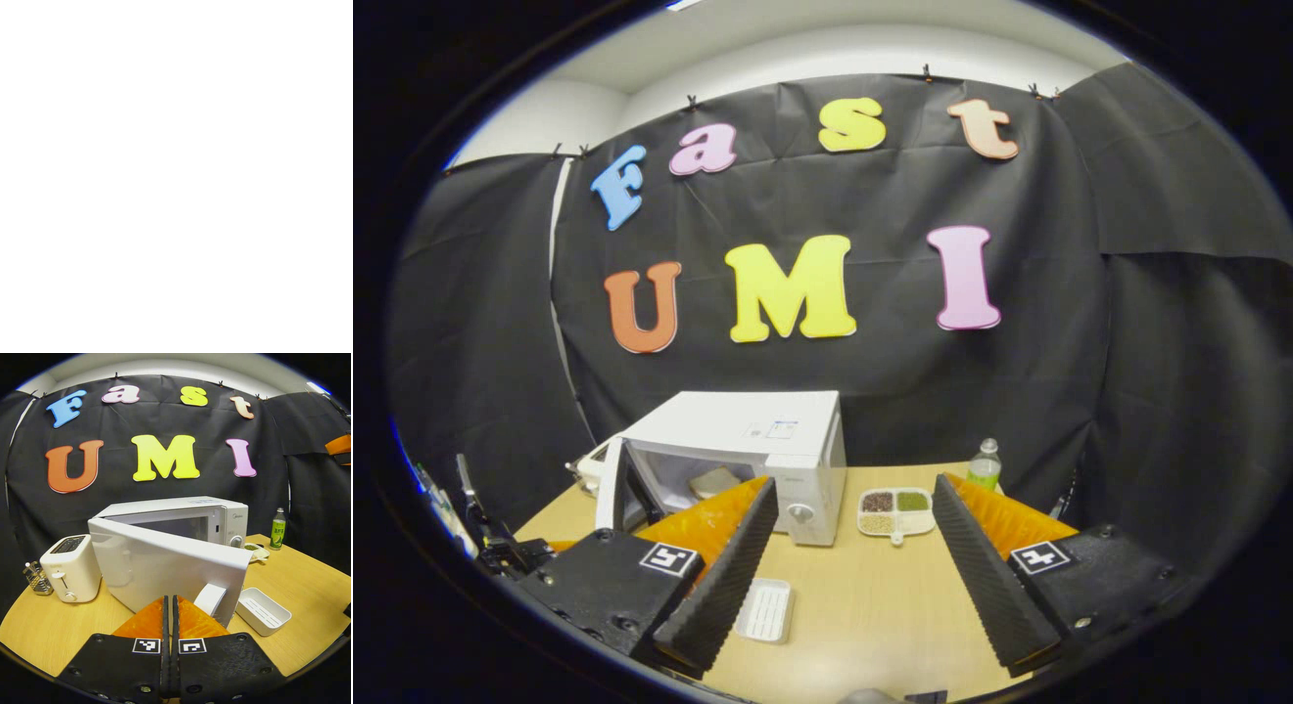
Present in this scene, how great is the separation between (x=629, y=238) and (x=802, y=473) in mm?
1013

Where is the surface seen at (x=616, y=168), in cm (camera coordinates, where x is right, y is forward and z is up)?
(-81.3, 81.6, 80.0)

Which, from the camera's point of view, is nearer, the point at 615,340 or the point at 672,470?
the point at 672,470

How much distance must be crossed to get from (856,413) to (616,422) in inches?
36.47

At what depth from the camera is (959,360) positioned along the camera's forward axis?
2.545ft

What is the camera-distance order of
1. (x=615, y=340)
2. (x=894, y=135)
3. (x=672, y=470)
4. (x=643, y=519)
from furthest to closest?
(x=615, y=340) > (x=894, y=135) > (x=672, y=470) > (x=643, y=519)

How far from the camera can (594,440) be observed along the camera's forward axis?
1049mm

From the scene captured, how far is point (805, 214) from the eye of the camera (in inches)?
31.98

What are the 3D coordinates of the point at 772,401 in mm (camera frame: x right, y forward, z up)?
(-112, 670, -124)

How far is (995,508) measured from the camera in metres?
0.099

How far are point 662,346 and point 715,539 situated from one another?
37.81 inches

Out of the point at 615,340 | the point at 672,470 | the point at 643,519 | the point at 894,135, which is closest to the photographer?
the point at 643,519

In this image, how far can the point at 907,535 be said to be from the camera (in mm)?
485

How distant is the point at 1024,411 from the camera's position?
751 mm

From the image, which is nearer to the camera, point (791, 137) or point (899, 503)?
point (899, 503)

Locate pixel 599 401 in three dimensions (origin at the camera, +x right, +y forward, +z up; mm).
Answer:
(-884, 1003, -212)

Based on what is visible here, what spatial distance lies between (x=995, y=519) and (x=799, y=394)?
2.052 feet

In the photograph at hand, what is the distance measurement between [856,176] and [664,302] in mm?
711

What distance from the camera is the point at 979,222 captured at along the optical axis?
2.273 feet

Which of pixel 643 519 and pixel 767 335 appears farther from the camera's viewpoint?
pixel 767 335

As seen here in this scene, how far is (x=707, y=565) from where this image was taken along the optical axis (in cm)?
7.2

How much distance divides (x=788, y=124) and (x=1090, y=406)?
4.493 ft

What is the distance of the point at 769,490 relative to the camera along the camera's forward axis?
0.441ft
